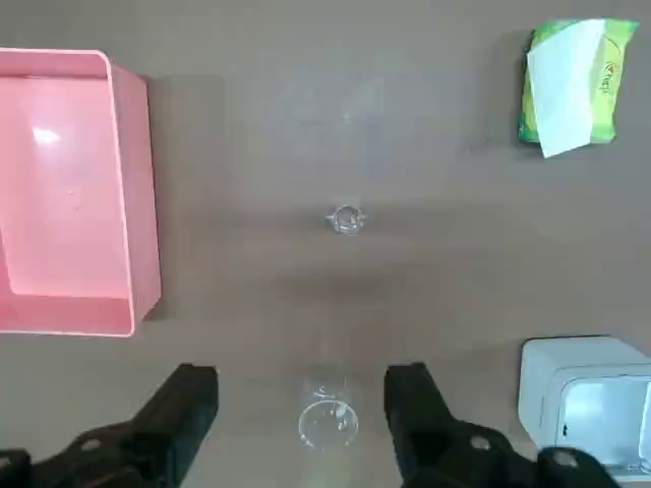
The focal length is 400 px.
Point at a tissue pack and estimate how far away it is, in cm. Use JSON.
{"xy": [573, 87], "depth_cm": 43.4}
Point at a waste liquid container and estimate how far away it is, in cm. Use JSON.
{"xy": [133, 193], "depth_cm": 46.5}
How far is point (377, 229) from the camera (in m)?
0.542
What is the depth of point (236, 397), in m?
0.608
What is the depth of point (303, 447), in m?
0.630
